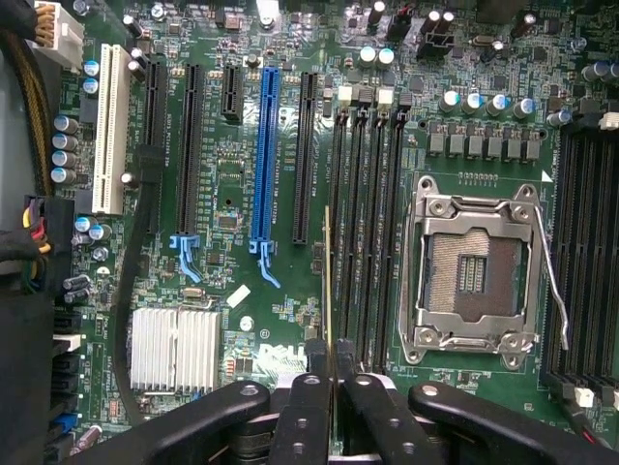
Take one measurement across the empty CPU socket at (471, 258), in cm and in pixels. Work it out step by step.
Real size ≈ 8.4 cm
Edge pixels: (467, 352), (475, 198)
Size in the image = sqrt((475 - 467)^2 + (352 - 198)^2) = 154 px
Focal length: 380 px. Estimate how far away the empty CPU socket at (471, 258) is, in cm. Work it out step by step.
Distance = focal length * real size / size in the image = 380 * 8.4 / 154 = 20.7 cm
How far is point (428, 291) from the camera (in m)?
0.209
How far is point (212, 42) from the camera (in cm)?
20.7
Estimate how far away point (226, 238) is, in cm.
21.0
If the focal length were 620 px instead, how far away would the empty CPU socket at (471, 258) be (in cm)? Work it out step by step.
Distance = focal length * real size / size in the image = 620 * 8.4 / 154 = 33.8 cm
